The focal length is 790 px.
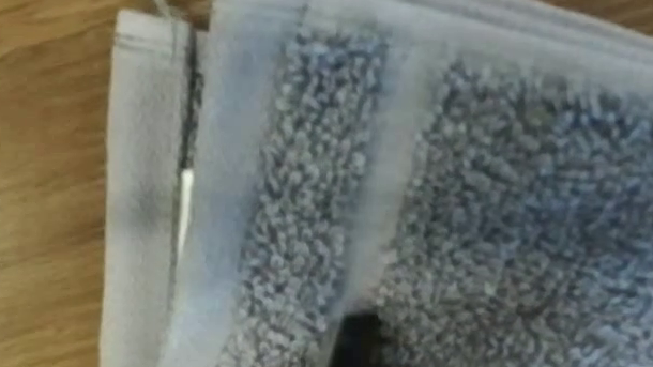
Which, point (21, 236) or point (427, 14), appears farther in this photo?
point (21, 236)

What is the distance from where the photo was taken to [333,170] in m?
0.15

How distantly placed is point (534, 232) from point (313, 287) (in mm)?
45

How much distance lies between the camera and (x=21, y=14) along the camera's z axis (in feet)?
0.59

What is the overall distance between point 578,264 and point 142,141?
89 mm

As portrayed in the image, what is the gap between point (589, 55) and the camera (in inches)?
5.40

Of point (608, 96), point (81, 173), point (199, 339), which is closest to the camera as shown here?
point (608, 96)

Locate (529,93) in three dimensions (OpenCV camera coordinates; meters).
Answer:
(0.036, -0.016, 0.140)

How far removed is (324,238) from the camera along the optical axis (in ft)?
0.51

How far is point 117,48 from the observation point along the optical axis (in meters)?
0.16

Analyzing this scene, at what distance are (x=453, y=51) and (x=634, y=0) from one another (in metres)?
0.04

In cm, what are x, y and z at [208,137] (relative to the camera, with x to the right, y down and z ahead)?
(-2.1, -0.8, 15.5)

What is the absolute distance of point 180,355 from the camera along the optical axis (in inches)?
6.50

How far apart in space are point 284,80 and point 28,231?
0.08m

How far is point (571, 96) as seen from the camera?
138 mm

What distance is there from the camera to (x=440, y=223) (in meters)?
0.15

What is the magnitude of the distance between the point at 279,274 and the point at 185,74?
0.138 feet

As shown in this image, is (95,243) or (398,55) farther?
(95,243)

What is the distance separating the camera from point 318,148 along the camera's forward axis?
151 mm

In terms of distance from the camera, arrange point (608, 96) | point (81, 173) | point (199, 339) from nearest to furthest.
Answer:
point (608, 96)
point (199, 339)
point (81, 173)

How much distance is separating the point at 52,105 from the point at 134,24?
1.34 inches

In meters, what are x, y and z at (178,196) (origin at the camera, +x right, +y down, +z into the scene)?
(-0.029, 0.003, 0.164)

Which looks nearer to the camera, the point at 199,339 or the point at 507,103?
the point at 507,103
